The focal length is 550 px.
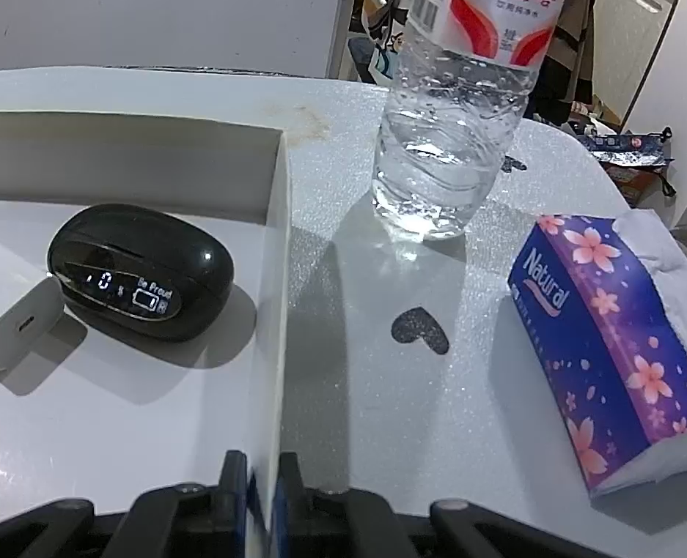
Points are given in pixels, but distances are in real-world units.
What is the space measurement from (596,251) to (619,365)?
5.6 cm

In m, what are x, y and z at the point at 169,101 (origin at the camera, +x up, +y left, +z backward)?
(0.120, 0.112, -0.336)

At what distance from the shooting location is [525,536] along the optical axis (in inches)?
2.87

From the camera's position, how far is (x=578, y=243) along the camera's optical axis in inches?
8.67

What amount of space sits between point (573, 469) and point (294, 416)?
118mm

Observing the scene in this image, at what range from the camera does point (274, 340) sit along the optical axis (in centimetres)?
14.6

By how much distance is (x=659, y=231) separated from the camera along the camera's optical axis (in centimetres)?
23.6

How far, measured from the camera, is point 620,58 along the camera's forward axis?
1553 mm

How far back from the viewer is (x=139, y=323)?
18.9 centimetres

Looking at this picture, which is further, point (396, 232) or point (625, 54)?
point (625, 54)

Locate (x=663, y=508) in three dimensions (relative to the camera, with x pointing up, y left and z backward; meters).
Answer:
(-0.095, -0.146, -0.196)

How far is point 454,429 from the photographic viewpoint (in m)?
0.204

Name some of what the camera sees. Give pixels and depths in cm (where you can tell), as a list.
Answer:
- water bottle (473,42)
- purple tissue pack (619,349): 18.4 cm
- table (399,393): 21.1 cm

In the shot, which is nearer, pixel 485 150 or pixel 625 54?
pixel 485 150

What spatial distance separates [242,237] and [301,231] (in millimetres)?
31

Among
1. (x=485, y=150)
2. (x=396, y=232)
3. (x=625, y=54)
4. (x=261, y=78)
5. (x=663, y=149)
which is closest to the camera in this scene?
(x=485, y=150)

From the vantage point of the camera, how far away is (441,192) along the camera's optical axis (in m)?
0.262

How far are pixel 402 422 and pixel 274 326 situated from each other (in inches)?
3.03
